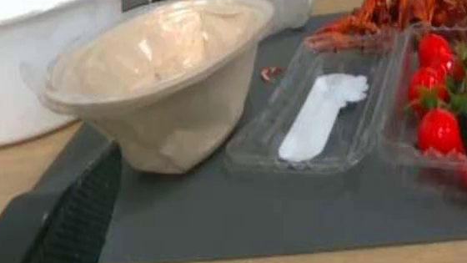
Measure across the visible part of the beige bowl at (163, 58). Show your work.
Real size: about 12.7 cm
Opposite edges: (117, 26), (241, 113)
Size in pixels = sqrt((241 - 117)^2 + (113 - 26)^2) = 151 px
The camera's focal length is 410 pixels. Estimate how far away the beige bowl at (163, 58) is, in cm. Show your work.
Depth = focal length * real size / size in pixels = 410 * 12.7 / 151 = 34.5 cm
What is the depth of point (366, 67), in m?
0.382
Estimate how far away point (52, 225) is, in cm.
8.4
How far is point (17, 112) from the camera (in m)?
0.365
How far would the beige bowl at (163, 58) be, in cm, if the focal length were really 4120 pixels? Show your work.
Depth = focal length * real size / size in pixels = 4120 * 12.7 / 151 = 346.5 cm
